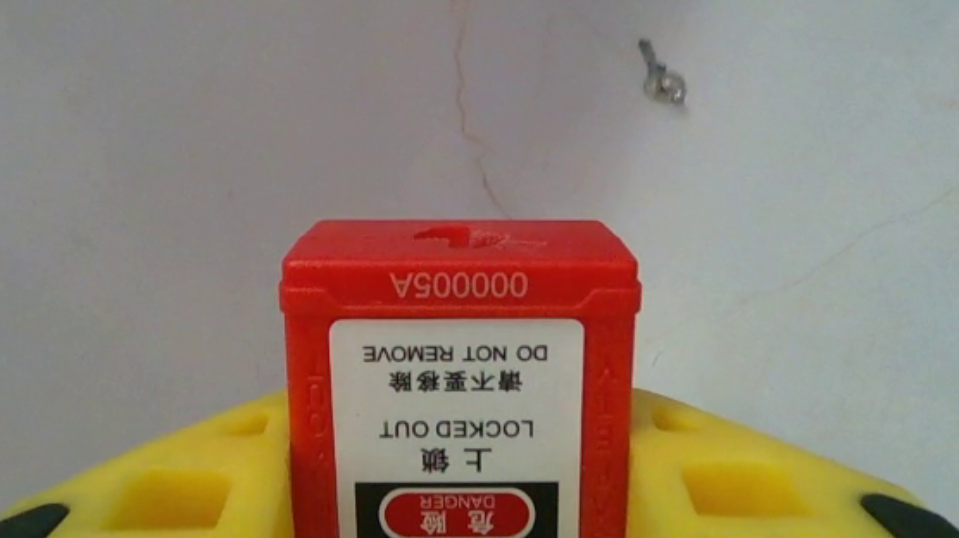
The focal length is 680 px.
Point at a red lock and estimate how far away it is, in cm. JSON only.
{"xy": [459, 352], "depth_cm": 7.1}
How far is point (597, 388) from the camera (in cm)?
7.1
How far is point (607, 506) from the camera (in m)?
0.073
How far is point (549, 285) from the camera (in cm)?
7.1
